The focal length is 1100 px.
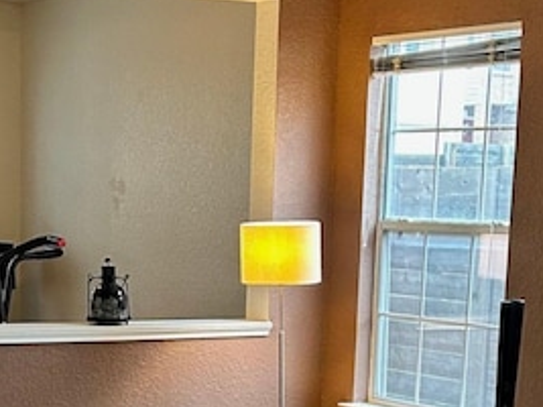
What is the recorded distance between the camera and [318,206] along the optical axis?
184 inches

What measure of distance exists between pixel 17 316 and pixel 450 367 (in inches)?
131

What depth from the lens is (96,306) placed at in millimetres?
4343

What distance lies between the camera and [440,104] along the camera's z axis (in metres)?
4.33

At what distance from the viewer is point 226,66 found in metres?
5.09

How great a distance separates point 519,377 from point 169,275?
200 cm

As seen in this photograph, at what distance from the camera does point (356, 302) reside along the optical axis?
4596 millimetres

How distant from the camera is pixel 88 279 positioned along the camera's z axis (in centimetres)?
588

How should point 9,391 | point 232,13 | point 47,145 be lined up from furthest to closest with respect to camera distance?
1. point 47,145
2. point 232,13
3. point 9,391

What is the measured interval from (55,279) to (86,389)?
228cm

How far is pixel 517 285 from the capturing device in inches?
157

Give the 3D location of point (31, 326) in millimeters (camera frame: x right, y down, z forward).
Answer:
(-911, 467, 4164)

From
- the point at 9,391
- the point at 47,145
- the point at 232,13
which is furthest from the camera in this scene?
the point at 47,145

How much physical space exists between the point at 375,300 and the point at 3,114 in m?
3.17

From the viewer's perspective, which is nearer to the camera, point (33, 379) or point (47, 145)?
point (33, 379)

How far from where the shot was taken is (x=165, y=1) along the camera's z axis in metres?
5.44

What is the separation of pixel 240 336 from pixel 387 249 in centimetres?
70

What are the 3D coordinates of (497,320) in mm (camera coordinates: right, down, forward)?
(838, 435, 4125)

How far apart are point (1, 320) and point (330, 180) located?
5.54 feet

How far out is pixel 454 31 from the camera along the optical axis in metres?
4.23

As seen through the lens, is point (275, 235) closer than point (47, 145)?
Yes

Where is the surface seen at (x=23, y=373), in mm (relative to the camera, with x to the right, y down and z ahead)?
(-923, 632, 4075)
